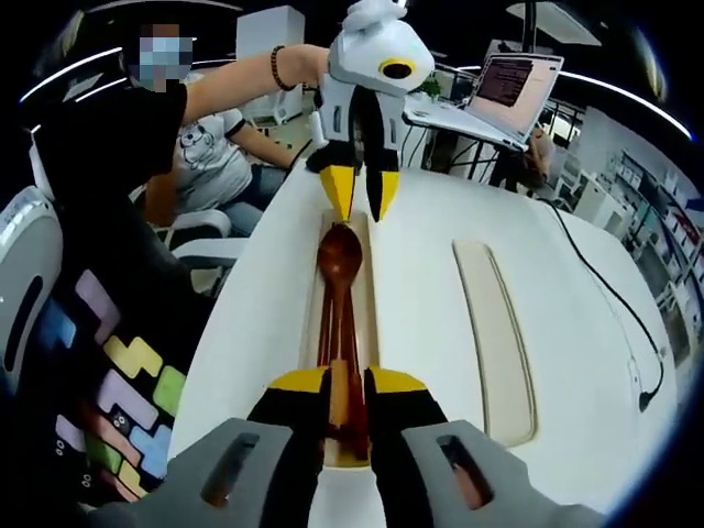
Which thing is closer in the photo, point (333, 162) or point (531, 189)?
point (333, 162)

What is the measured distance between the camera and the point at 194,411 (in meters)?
0.115

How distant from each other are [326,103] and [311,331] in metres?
0.189

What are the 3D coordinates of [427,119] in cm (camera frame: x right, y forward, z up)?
(13.6, 33.2, 25.3)

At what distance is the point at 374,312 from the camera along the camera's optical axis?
0.193 m

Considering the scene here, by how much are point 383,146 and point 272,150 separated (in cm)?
58.1

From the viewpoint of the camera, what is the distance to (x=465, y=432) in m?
0.047

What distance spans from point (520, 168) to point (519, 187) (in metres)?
0.206

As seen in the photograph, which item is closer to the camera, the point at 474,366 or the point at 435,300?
the point at 474,366

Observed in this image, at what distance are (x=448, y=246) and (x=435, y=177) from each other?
0.215m

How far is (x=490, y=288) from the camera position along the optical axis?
0.719 ft

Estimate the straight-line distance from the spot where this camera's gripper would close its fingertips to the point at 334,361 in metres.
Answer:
0.032

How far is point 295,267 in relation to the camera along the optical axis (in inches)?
8.78

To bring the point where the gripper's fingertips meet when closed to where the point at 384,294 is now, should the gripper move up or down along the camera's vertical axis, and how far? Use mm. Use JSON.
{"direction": "up", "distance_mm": 28}

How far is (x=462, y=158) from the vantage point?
70.01 inches

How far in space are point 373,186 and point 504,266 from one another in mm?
192

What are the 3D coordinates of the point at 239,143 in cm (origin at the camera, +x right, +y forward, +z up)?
(-33.1, 57.3, 36.2)

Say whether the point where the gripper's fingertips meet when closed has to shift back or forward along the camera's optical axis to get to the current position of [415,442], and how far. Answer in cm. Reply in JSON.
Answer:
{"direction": "back", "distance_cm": 8.1}

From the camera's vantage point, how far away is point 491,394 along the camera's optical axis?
140mm

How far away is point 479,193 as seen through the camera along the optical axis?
0.392 metres

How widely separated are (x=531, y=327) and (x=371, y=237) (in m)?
0.212

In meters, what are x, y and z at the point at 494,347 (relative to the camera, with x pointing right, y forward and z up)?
(0.132, 0.171, -0.076)

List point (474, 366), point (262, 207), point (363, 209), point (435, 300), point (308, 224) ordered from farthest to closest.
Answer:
1. point (262, 207)
2. point (363, 209)
3. point (308, 224)
4. point (435, 300)
5. point (474, 366)

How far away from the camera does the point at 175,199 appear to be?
0.449 m

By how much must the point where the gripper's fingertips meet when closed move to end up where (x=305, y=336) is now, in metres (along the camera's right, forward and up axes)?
(-0.046, 0.046, -0.001)

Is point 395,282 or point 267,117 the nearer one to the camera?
point 395,282

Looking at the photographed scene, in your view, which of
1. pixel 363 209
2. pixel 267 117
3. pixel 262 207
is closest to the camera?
pixel 363 209
